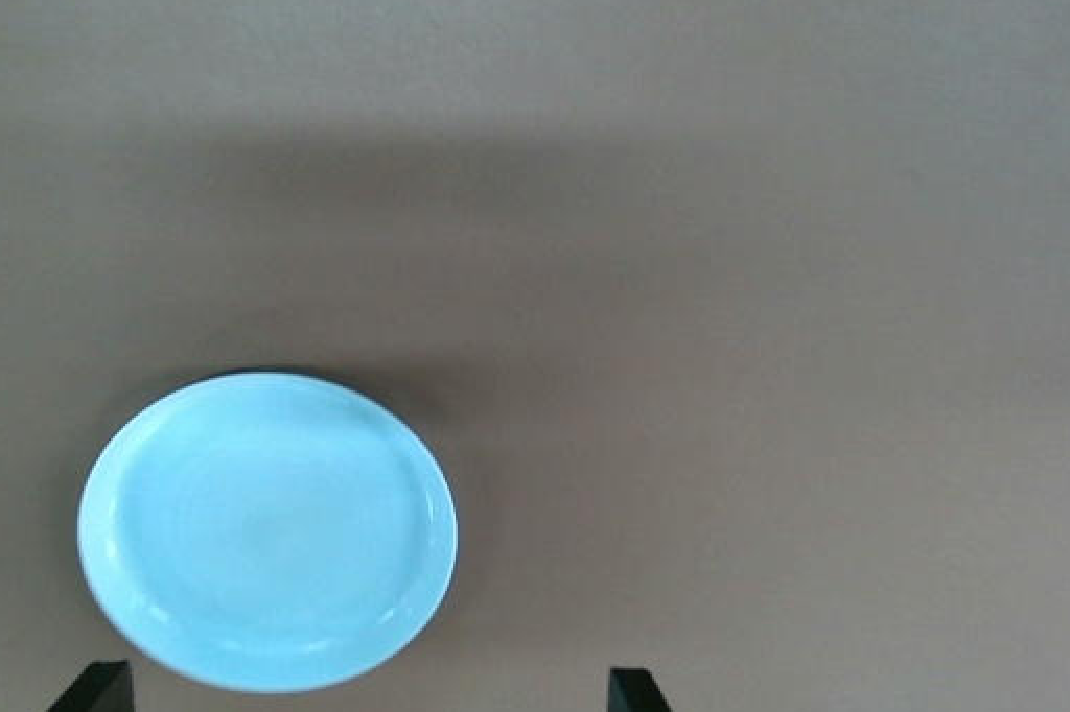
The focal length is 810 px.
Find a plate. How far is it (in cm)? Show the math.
Position in the image: (270, 531)
Edge pixels: (78, 532), (456, 532)
Span in the image = 456 - 78 = 378 px
Physical span: about 18.8 cm
Distance = focal length * physical span / span in the image = 810 * 18.8 / 378 = 40.3 cm
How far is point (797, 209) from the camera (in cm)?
37.9
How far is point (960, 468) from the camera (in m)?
0.441
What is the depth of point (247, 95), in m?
0.340
